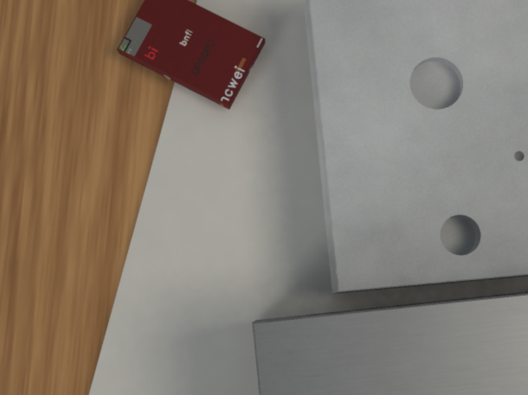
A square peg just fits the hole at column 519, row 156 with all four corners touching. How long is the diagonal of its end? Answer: 0.5 centimetres
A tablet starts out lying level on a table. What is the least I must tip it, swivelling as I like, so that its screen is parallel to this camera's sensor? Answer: 7°
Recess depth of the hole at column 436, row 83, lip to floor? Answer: 0.7 centimetres
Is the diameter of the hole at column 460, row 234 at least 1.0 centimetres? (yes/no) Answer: Yes
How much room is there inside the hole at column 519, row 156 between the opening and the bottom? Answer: 0.3 centimetres
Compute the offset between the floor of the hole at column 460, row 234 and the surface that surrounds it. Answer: 1.1 centimetres
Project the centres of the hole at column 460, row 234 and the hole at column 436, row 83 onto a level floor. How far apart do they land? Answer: 7.2 centimetres
